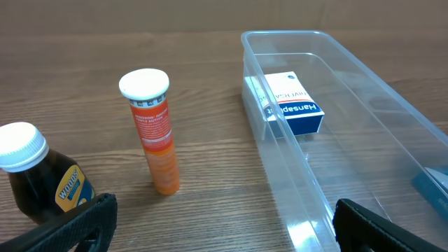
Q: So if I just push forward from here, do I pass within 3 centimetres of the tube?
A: no
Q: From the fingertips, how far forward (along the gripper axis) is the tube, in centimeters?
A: ~8.4 centimetres
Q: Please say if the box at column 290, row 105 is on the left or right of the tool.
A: right
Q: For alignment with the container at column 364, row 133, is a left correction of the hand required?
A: no
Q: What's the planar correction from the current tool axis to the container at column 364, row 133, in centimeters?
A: right 17.0 centimetres and down 5.6 centimetres
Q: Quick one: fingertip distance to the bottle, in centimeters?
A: ~14.6 centimetres
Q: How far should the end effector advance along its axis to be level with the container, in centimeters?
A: ~17.3 centimetres
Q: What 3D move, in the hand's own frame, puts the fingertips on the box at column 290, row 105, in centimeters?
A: right 8.4 centimetres, down 3.1 centimetres and forward 20.2 centimetres
